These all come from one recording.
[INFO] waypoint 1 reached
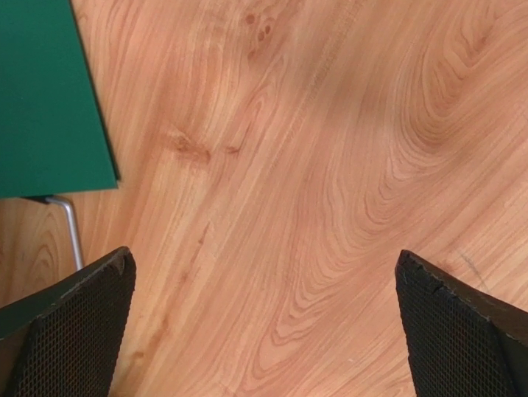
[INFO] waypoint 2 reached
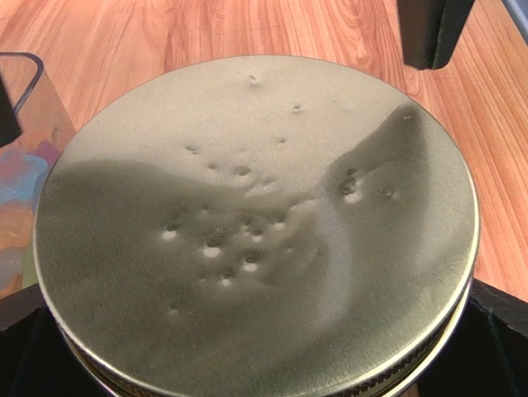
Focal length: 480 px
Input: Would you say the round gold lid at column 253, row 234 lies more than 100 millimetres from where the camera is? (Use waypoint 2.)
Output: Nope
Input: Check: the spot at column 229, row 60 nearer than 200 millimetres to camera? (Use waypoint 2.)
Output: Yep
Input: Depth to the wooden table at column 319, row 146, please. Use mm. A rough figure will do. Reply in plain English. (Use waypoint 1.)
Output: The camera is separated from the wooden table at column 319, row 146 by 273 millimetres.
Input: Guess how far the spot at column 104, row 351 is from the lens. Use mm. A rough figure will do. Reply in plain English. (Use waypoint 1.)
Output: The spot at column 104, row 351 lies at roughly 120 millimetres from the camera.
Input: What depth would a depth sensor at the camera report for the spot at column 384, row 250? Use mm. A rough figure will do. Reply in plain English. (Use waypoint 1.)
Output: The z-distance from the camera to the spot at column 384, row 250 is 284 millimetres.
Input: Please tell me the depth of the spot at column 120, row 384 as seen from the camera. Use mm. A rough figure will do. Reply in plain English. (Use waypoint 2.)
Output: The camera is separated from the spot at column 120, row 384 by 72 millimetres.
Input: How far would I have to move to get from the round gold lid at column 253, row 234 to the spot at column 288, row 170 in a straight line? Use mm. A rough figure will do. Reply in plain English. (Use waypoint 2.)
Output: The Euclidean distance from the round gold lid at column 253, row 234 to the spot at column 288, row 170 measures 15 millimetres.
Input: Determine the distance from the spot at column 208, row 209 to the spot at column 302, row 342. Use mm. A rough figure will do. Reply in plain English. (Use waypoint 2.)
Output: The distance from the spot at column 208, row 209 to the spot at column 302, row 342 is 29 millimetres.
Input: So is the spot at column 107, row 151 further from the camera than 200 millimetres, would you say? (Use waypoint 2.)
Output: Nope
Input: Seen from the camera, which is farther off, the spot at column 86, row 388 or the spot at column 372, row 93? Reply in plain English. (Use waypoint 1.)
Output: When the spot at column 86, row 388 and the spot at column 372, row 93 are compared by camera distance, the farther is the spot at column 372, row 93.
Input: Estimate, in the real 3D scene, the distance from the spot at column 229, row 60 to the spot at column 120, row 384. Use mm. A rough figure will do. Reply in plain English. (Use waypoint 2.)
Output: The spot at column 229, row 60 and the spot at column 120, row 384 sit about 73 millimetres from each other.
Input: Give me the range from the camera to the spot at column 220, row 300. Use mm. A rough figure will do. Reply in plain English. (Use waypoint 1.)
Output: By my estimate, the spot at column 220, row 300 is 354 millimetres from the camera.
